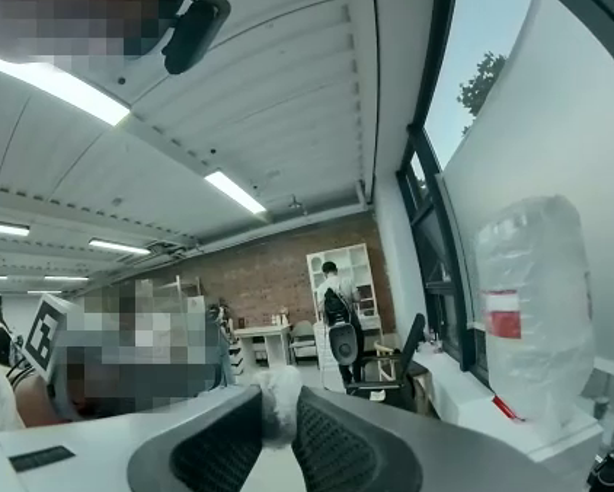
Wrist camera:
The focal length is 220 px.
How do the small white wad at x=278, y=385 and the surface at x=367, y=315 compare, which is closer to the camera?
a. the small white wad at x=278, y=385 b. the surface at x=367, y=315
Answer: a
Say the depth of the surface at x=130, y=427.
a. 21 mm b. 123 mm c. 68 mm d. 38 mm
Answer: d
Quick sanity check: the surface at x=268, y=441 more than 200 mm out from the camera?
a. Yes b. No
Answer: b
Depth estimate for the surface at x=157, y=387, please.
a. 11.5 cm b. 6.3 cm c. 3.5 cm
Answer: a
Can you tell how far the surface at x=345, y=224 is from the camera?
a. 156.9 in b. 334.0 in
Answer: a
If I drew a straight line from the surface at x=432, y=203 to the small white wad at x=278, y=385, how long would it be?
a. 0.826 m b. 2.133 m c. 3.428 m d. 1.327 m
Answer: b
